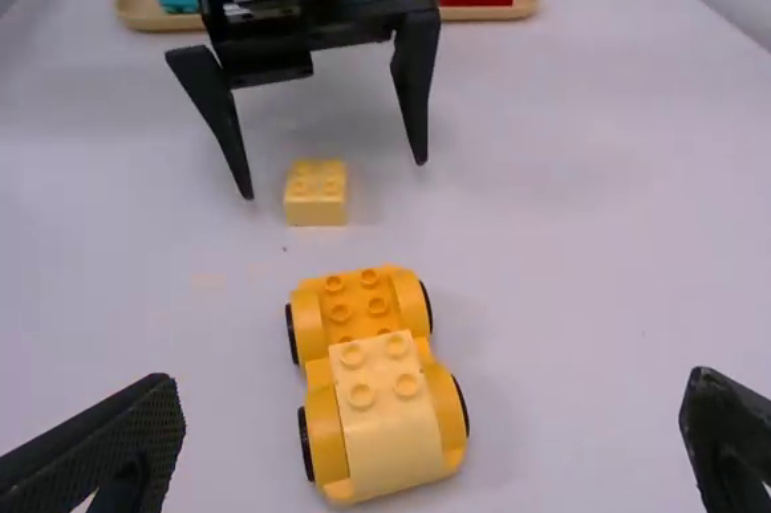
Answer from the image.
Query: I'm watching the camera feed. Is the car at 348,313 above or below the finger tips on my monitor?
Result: The car at 348,313 appears above the finger tips in the photo.
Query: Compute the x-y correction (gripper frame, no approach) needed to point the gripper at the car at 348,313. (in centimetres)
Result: It's 3.4 cm left and 6.3 cm down.
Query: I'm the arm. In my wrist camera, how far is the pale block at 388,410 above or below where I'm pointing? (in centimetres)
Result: I'd say 6.6 cm down.
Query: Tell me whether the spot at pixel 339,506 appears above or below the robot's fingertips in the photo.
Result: In the photo, the spot at pixel 339,506 is below the robot's fingertips.
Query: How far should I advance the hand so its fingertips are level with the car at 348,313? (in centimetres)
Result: 10.9 cm.
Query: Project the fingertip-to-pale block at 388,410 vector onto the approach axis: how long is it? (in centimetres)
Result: Looks like 5.9 cm.
